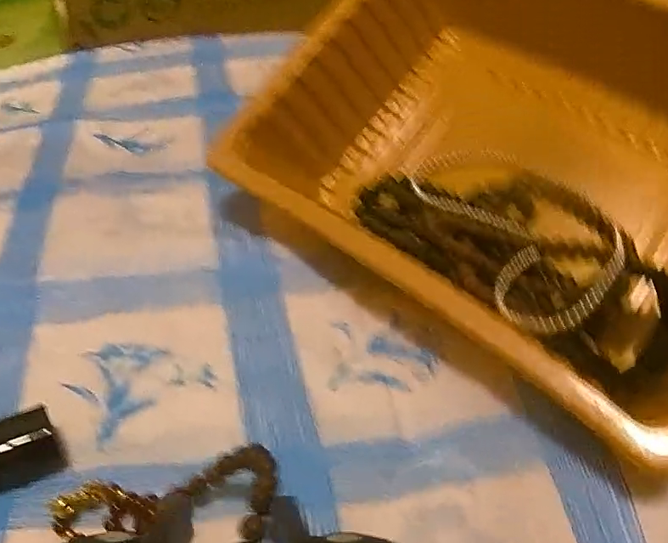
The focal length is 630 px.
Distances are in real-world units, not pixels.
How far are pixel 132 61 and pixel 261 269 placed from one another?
0.335m

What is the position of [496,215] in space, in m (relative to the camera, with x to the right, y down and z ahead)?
(0.083, -0.030, 0.316)

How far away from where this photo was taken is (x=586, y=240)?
11.88 inches

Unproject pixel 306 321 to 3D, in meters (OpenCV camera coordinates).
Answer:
(-0.012, 0.022, 0.284)

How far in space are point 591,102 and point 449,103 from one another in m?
0.086

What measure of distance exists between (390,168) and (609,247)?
0.433ft

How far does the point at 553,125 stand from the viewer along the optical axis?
34.1cm

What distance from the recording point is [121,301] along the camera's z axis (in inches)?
11.23

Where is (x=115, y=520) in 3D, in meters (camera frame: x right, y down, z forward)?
(-0.072, 0.083, 0.190)

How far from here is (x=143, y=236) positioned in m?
0.327

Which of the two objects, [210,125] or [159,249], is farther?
[210,125]

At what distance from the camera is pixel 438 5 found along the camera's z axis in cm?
37.6

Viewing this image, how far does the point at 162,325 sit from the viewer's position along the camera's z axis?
0.902ft

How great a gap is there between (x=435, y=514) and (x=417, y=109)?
248 mm

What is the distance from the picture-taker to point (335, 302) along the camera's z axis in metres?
0.296

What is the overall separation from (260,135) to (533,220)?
0.150m

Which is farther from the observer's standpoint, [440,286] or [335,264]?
[335,264]

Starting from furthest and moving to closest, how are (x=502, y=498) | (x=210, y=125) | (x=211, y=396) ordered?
(x=210, y=125), (x=211, y=396), (x=502, y=498)

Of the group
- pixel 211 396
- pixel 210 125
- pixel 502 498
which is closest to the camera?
pixel 502 498

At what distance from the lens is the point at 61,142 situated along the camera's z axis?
16.28 inches

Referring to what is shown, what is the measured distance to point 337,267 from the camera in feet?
1.036

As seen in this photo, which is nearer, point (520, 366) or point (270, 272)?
point (520, 366)

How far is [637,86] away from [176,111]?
1.041ft
